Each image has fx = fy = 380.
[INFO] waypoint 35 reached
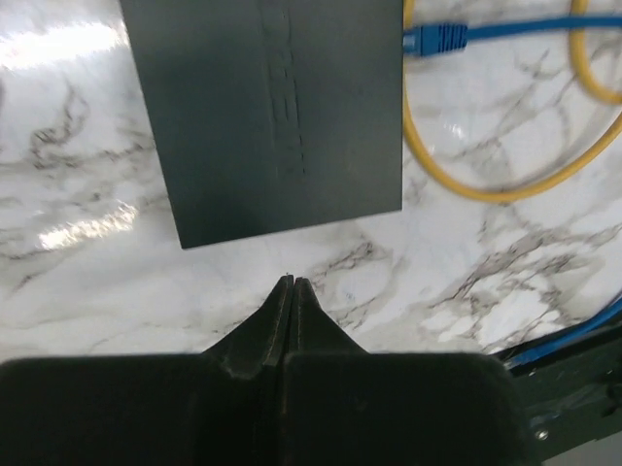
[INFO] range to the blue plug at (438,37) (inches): 6
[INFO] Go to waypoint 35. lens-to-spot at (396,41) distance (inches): 6
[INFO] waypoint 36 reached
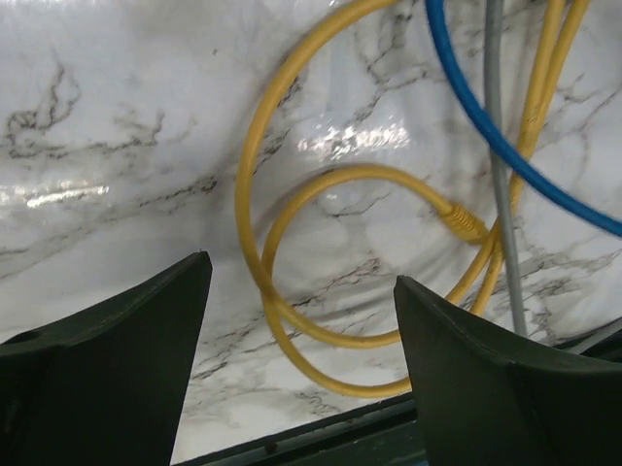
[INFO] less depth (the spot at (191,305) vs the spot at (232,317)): spot at (191,305)
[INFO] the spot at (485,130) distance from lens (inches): 6
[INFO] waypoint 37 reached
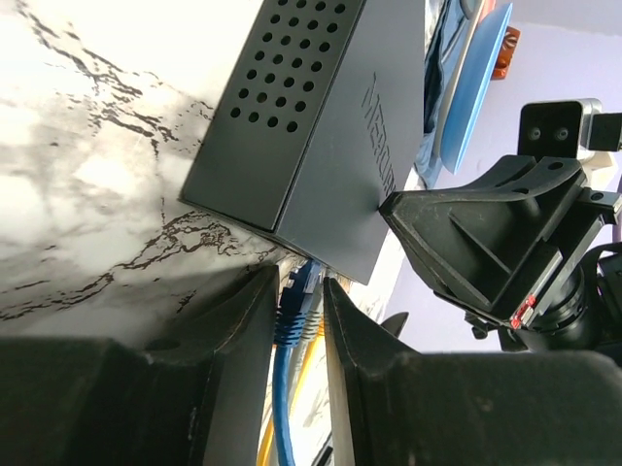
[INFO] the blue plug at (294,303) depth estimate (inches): 6
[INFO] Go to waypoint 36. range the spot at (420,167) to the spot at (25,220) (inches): 6
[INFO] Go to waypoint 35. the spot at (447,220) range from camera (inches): 9
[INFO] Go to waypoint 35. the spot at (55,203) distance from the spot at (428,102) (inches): 7
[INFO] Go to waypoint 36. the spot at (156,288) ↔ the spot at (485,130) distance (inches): 5
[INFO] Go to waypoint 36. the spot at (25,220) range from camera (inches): 5
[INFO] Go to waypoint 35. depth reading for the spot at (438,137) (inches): 8
